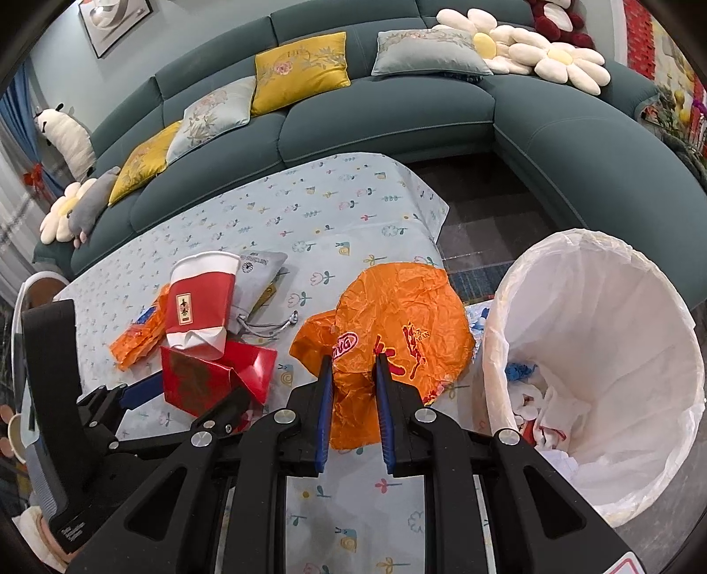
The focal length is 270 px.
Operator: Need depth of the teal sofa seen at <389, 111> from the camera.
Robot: around 66 centimetres
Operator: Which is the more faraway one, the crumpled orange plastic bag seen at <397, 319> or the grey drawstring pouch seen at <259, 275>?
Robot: the grey drawstring pouch
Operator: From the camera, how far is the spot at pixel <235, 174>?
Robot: around 74 centimetres
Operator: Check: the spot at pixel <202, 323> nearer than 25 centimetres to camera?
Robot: yes
